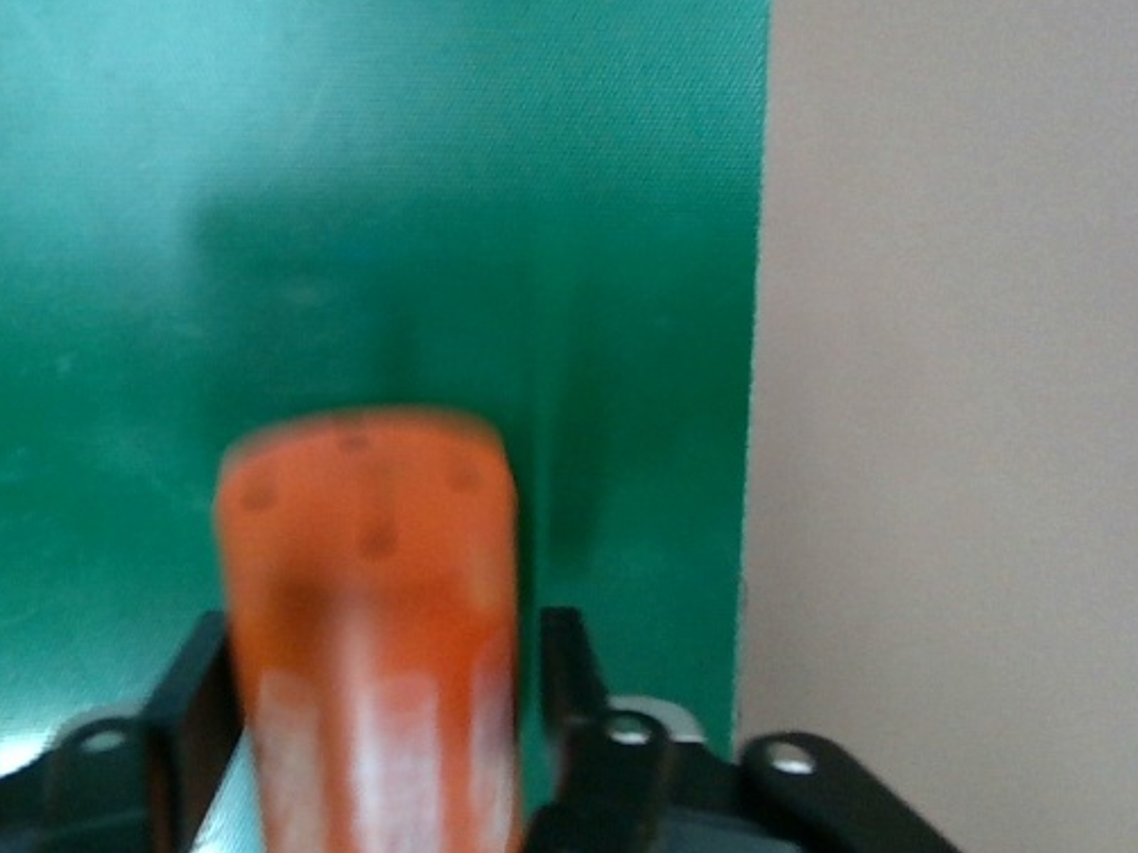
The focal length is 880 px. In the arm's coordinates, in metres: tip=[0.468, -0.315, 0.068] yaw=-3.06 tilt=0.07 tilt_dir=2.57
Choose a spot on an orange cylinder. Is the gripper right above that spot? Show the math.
Orange cylinder: at (369, 627)
Going straight down, the gripper lands at: (393, 653)
Gap right in the image ≈ -0.002 m
Gap up in the image ≈ 0.025 m
Image right, in the arm's axes = (cos(yaw), sin(yaw)) = (cos(-3.06), sin(-3.06)) = (-0.997, -0.082)
Image up, in the arm's axes = (-sin(yaw), cos(yaw)) = (0.082, -0.997)
Move = gap right × image right + gap up × image up = -0.002 × (-0.997, -0.082) + 0.025 × (0.082, -0.997) = (0.004, -0.025) m
New position = tip + move = (0.468, -0.315) + (0.004, -0.025) = (0.472, -0.340) m
Length of the move = √(0.004² + (-0.025)²) = 0.025 m
Lined up (within 0.02 m)? 0.025 ≥ 0.02, so no
